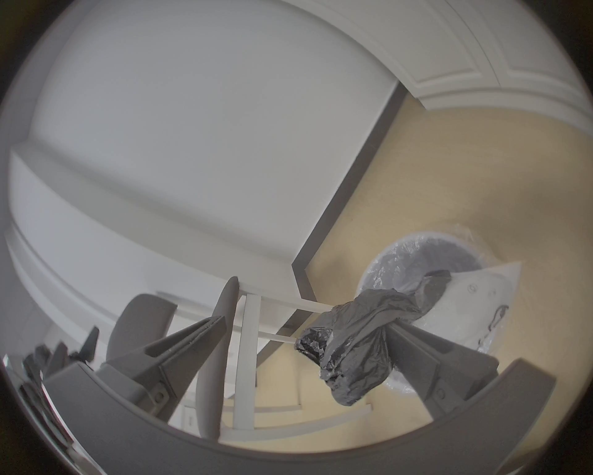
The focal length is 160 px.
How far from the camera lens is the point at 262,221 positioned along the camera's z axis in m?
0.783

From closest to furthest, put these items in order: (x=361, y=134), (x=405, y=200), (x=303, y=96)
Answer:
(x=405, y=200), (x=303, y=96), (x=361, y=134)

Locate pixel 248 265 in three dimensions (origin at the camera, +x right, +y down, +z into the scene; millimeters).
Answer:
(-219, 126, 712)

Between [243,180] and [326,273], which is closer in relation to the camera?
[243,180]

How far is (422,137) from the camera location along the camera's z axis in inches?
19.16

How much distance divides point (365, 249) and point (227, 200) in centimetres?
64.4

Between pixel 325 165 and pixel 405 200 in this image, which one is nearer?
pixel 405 200

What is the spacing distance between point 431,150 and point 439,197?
0.215m

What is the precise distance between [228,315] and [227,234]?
0.543 meters

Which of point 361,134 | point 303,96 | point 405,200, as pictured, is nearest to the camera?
point 405,200

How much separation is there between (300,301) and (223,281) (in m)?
0.302

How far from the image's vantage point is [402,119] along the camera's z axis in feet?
1.994

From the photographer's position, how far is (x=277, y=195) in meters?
0.741

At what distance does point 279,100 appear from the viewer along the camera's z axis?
55.3cm

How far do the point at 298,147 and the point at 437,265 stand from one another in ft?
2.234

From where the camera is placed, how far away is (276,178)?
0.705 meters

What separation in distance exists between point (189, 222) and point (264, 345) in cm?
76.9

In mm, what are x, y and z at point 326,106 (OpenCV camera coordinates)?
(136, -599, 598)

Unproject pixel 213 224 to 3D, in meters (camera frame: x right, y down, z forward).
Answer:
(-0.408, -0.066, 0.732)

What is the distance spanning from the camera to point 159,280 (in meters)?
0.503

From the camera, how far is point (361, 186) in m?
0.768

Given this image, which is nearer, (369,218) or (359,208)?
(369,218)

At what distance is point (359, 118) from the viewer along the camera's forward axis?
2.118 ft
